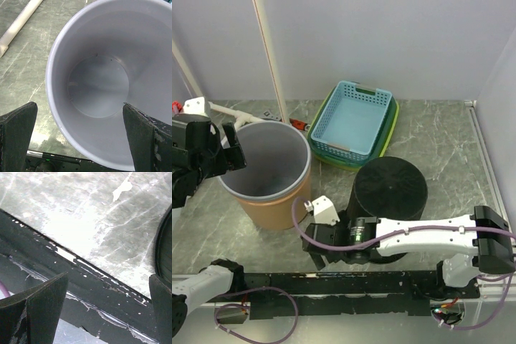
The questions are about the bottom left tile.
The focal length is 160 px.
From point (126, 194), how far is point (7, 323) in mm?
210

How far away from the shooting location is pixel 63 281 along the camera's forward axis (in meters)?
0.146

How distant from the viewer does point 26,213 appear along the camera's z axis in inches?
10.22

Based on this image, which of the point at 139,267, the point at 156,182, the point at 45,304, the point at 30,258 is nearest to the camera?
the point at 45,304

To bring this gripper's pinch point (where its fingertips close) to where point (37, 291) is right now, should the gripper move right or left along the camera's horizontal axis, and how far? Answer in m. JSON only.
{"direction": "left", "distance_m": 0.051}

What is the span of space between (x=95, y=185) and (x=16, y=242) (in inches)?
6.16

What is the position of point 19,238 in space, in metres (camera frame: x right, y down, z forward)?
(-0.104, -0.032, 0.271)

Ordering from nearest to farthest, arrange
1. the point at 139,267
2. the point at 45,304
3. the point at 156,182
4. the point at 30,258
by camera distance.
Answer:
the point at 45,304, the point at 156,182, the point at 139,267, the point at 30,258

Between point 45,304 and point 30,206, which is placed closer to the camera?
point 45,304

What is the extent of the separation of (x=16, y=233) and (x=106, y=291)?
17.5 centimetres

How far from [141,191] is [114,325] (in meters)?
0.233

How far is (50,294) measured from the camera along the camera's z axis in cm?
11.7

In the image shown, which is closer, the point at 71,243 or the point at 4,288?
the point at 71,243

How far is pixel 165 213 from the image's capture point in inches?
8.43

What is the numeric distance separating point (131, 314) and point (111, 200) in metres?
0.199

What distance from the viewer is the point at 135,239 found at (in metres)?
0.234

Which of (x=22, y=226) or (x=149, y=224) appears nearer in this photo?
(x=149, y=224)

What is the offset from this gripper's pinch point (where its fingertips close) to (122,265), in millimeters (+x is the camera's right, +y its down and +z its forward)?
(38, -6, 103)

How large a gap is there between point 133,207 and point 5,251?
8.58 inches

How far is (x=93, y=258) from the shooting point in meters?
0.258

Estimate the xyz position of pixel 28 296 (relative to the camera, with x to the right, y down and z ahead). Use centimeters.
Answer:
(-3.2, 2.2, 9.5)

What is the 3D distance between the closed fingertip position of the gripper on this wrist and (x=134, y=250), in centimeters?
11.1

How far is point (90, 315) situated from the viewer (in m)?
0.284

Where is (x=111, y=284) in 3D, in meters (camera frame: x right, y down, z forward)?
(0.044, 0.045, 0.263)

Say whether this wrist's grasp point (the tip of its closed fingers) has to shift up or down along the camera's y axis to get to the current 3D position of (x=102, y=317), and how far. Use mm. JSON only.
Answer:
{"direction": "down", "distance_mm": 90}

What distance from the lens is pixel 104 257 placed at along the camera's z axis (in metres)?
0.253

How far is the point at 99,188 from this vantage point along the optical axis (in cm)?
22.5
